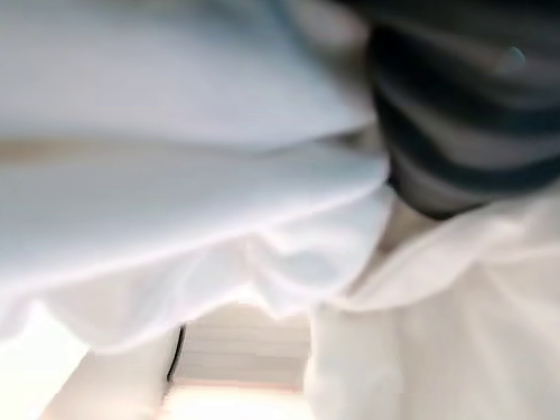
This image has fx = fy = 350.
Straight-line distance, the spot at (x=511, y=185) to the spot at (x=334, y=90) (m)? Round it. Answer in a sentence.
The distance of the spot at (x=511, y=185) from the spot at (x=334, y=90) is about 0.04 m.

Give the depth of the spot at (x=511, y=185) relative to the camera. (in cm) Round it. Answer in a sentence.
The distance between the lens and the spot at (x=511, y=185) is 7 cm.

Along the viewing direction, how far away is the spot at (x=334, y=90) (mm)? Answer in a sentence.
Seen from the camera, the spot at (x=334, y=90) lies at a depth of 73 mm.

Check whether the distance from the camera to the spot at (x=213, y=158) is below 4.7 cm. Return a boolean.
False

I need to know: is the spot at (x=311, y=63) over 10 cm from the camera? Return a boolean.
False

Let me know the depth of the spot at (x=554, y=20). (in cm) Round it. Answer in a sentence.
The range from the camera to the spot at (x=554, y=20) is 5 cm.

